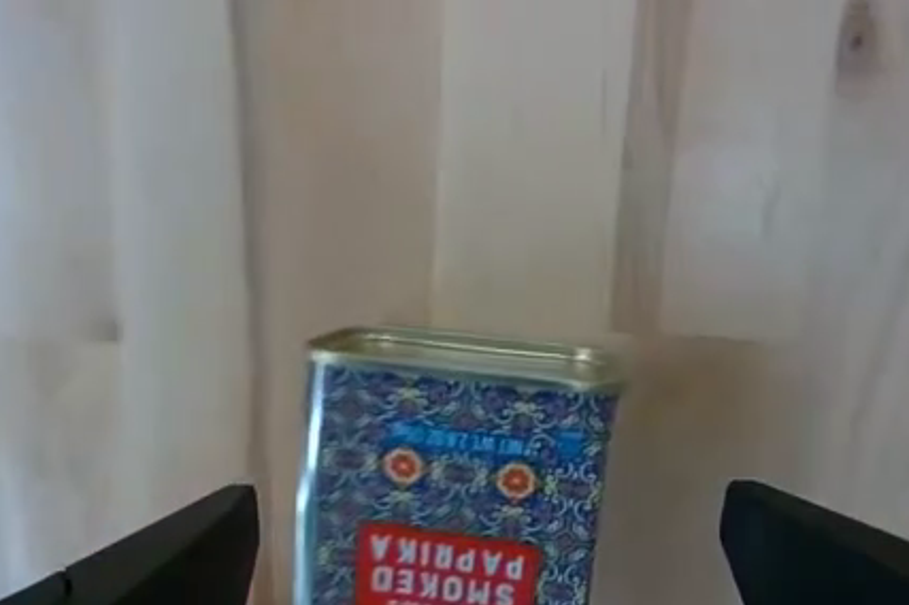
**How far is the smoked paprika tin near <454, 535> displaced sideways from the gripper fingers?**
I'd say 0.5 cm left.

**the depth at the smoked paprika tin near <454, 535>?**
Depth: 13.8 cm.

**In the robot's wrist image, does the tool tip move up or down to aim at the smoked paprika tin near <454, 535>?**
Down.

